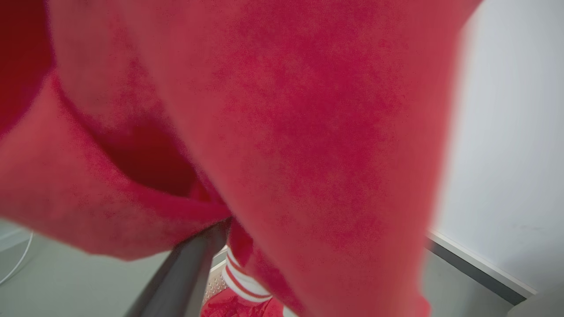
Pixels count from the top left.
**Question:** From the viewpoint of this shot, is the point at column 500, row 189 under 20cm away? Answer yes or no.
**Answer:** no

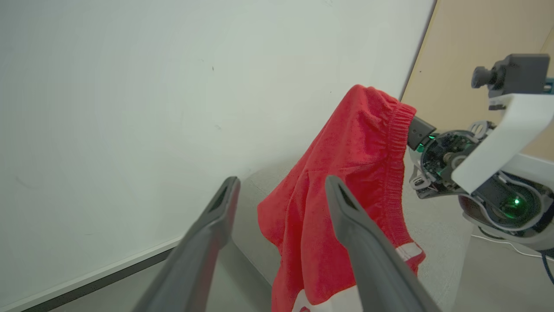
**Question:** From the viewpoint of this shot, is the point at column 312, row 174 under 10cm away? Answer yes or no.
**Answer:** no

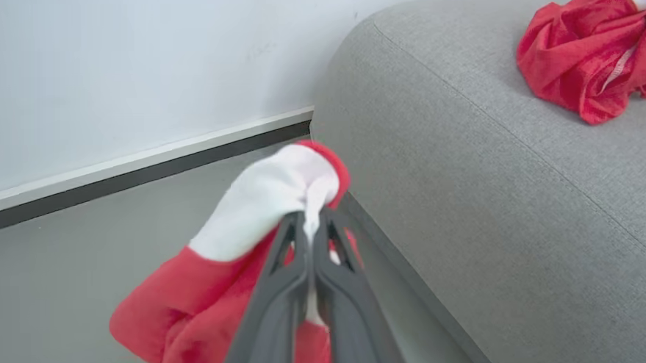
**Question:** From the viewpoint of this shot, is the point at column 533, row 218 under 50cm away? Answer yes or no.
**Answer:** yes

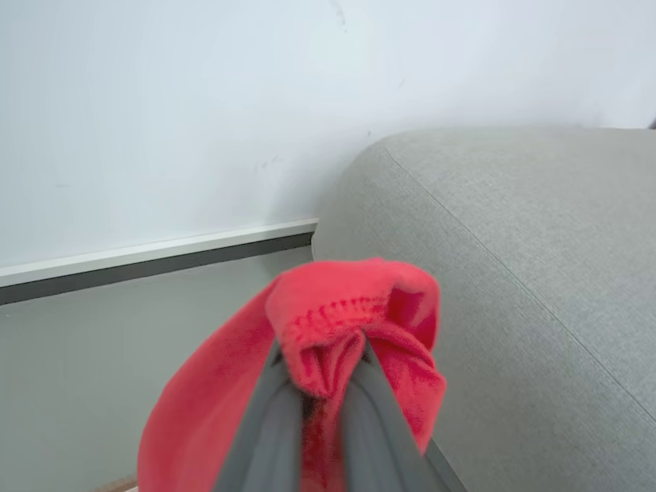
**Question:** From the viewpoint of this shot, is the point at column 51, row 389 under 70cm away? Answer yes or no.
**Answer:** yes

